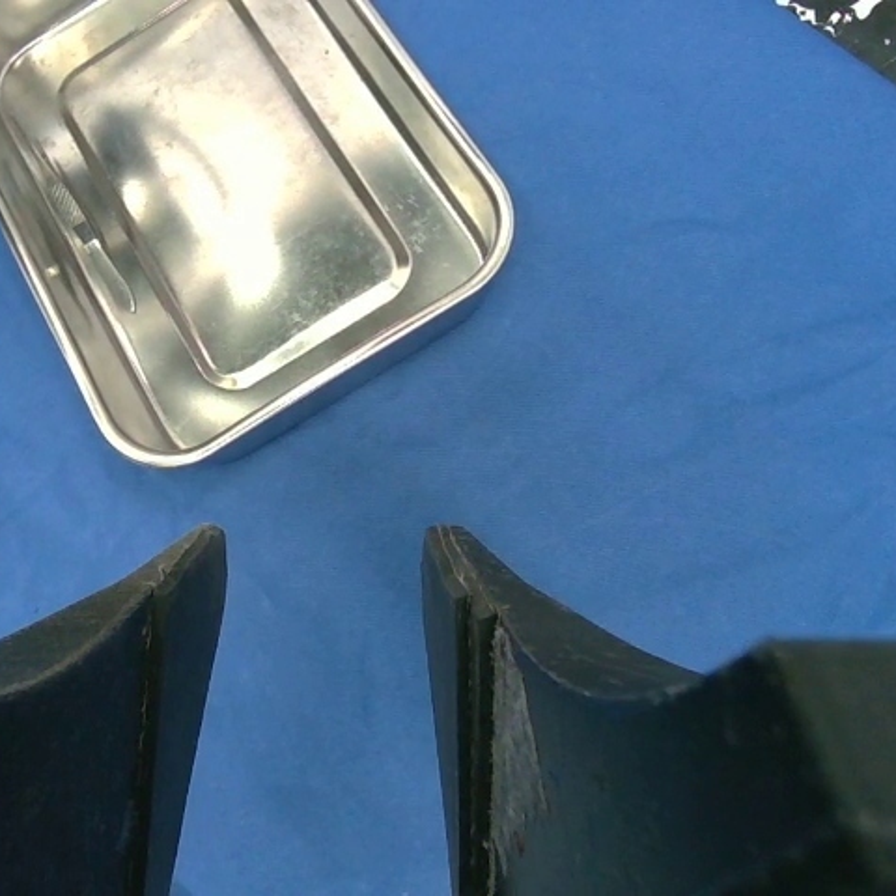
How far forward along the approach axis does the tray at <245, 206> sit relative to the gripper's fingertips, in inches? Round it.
about 8 inches
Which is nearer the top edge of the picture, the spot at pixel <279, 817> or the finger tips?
the finger tips
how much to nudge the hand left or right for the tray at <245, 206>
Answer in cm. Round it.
left by 4 centimetres
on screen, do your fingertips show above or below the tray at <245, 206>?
below
